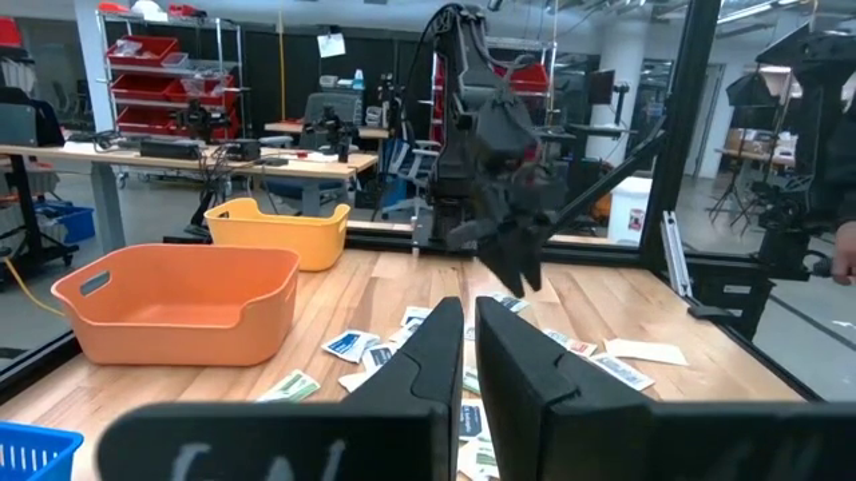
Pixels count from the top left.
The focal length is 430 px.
[INFO] remaining stroke from the fingertips to the blue bin at column 36, row 448: 10.0 centimeters
[INFO] the blue bin at column 36, row 448 left or right of hand: left
[INFO] the blue bin at column 36, row 448 vertical offset from gripper line, gripper frame: down by 14.5 centimeters
